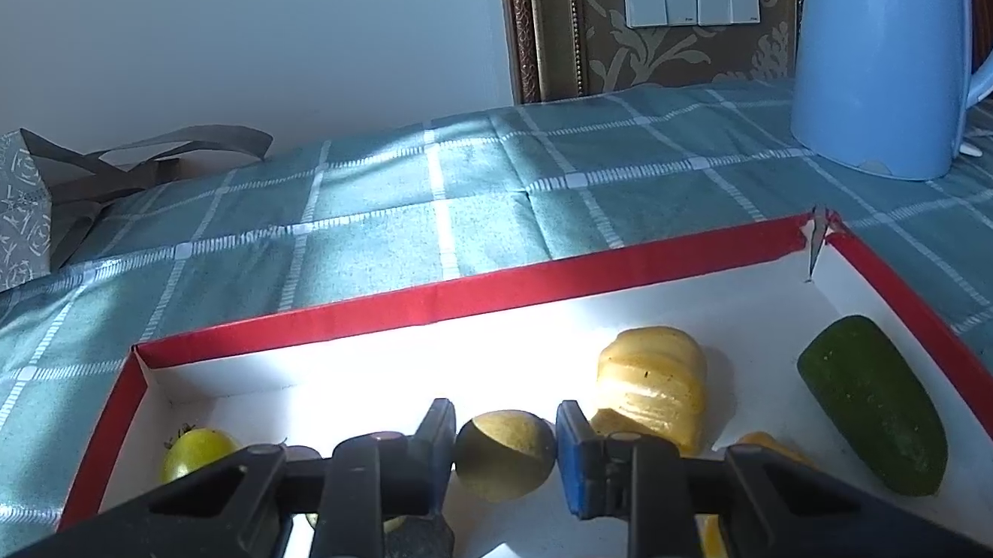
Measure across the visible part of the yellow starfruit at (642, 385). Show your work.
Actual size ≈ 3.7 cm
Edge pixels: (595, 377), (707, 396)
Size in pixels = √((707 - 595)² + (396 - 377)²) = 114 px
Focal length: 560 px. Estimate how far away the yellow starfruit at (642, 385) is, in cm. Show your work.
Distance from the camera = focal length × actual size / size in pixels = 560 × 3.7 / 114 = 18.2 cm
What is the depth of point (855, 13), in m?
0.307
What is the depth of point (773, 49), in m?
0.593
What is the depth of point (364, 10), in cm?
54.5
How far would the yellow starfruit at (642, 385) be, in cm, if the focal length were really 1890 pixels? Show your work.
Distance from the camera = focal length × actual size / size in pixels = 1890 × 3.7 / 114 = 61.3 cm
